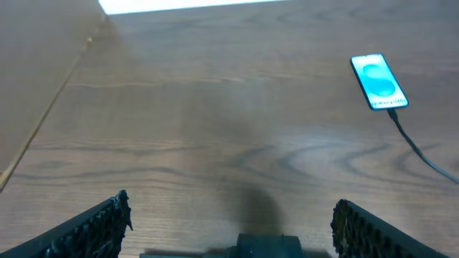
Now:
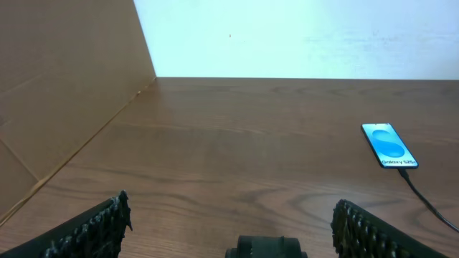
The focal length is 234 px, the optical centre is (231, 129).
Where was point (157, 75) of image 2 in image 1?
[107, 12]
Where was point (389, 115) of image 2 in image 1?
[379, 41]
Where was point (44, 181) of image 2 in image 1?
[10, 170]
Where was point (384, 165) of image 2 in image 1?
[374, 107]
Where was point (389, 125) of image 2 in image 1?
[380, 55]
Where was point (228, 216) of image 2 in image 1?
[217, 185]
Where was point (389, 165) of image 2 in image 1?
[379, 107]
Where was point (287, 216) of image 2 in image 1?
[276, 176]
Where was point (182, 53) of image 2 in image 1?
out of view
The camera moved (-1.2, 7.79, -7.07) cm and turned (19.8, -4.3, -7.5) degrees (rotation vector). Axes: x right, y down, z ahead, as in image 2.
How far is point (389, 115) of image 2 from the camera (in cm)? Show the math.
In image 1: (379, 41)
Lens distortion: small
Without the rotation = (379, 41) rotated by (-19.8, 4.3, 7.5) degrees = (401, 144)
Disparity in y = 144 - 115 = 29 px
Pixels from centre = 144 - 129 = 15 px
Depth = (focal length * move down - pixels from centre * move ahead) / disparity = (234 * 7.79 - 15 * (-7.07)) / 29 = (1822.86 - (-106.05)) / 29 = 1928.91 / 29 = 66.5 cm
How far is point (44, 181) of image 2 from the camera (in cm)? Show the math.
In image 1: (10, 170)
Lens distortion: small
Without the rotation = (10, 170) rotated by (-19.8, 4.3, 7.5) degrees = (12, 225)
Disparity in y = 225 - 181 = 44 px
Pixels from centre = 225 - 129 = 96 px
Depth = (focal length * move down - pixels from centre * move ahead) / disparity = (234 * 7.79 - 96 * (-7.07)) / 44 = (1822.86 - (-678.72)) / 44 = 2501.58 / 44 = 56.9 cm
